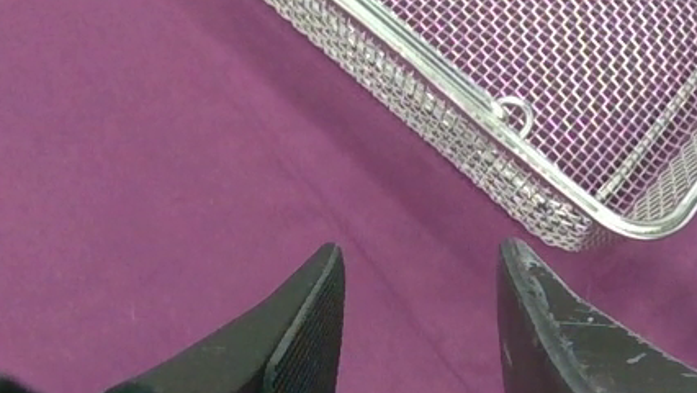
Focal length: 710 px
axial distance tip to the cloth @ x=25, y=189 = 3.7 inches
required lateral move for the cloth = left
